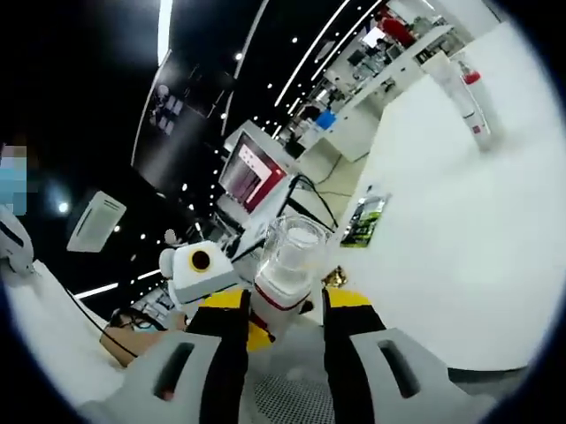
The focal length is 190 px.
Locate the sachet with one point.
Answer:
(363, 221)

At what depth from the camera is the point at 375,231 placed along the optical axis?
1.218 ft

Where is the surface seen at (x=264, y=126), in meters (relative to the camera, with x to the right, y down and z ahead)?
(-0.590, -2.443, 5.190)

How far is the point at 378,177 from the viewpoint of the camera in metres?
0.505

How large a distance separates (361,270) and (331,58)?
6412 mm

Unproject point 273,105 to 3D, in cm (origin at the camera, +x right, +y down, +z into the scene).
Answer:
(-33.2, -312.4, 505.5)

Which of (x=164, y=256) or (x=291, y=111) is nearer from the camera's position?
(x=164, y=256)

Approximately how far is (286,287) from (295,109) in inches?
237.69

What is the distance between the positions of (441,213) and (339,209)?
2215mm

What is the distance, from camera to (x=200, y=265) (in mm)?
187

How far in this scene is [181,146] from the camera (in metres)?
0.612

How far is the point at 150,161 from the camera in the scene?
662 millimetres

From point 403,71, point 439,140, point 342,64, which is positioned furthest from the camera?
point 342,64

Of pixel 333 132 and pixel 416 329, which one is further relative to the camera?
pixel 333 132

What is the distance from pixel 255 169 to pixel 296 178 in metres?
0.177

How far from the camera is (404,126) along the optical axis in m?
0.532

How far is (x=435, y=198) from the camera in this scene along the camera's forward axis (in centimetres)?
26.1

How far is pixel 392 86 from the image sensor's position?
12.270 feet
